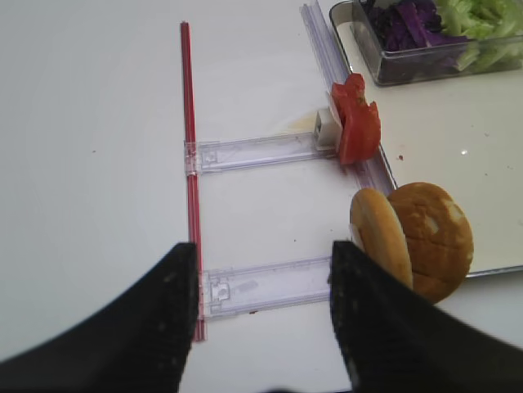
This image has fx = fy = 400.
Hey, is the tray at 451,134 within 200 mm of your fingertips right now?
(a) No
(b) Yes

(a) No

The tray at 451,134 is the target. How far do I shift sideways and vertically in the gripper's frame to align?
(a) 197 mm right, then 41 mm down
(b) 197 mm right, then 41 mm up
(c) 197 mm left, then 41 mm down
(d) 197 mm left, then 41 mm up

(a) 197 mm right, then 41 mm down

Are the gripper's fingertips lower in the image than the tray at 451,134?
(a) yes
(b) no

(a) yes

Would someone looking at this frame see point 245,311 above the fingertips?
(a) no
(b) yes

(a) no

